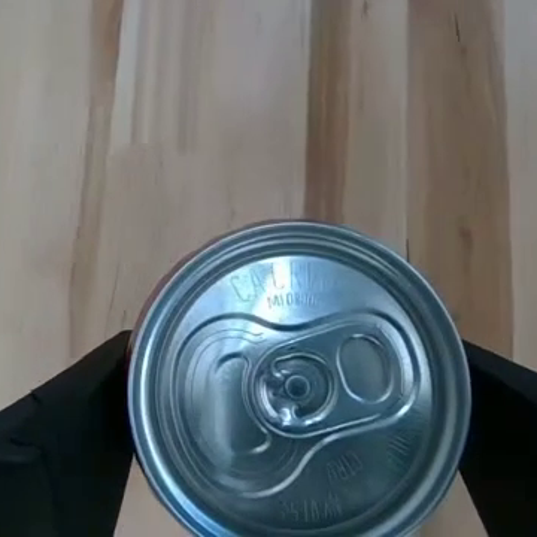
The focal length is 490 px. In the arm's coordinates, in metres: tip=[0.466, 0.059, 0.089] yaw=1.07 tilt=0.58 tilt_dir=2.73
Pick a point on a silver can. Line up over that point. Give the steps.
Silver can: at (300, 396)
Going straight down, the gripper lands at: (297, 350)
Error right in the picture ~ -0.001 m
Error up in the picture ~ -0.009 m
Picture right, in the arm's axes = (cos(yaw), sin(yaw)) = (cos(1.07), sin(1.07)) = (0.480, 0.877)
Picture up, in the arm's axes = (-sin(yaw), cos(yaw)) = (-0.877, 0.480)
Move = error right * picture right + error up * picture up = -0.001 * (0.480, 0.877) + (-0.009) * (-0.877, 0.480) = (0.007, -0.005) m
New position = tip + move = (0.466, 0.059) + (0.007, -0.005) = (0.473, 0.054) m
Distance to move = sqrt(0.007**2 + (-0.005)**2) = 0.009 m
Lined up before the move (within 0.02 m)? 0.009 < 0.02, so yes
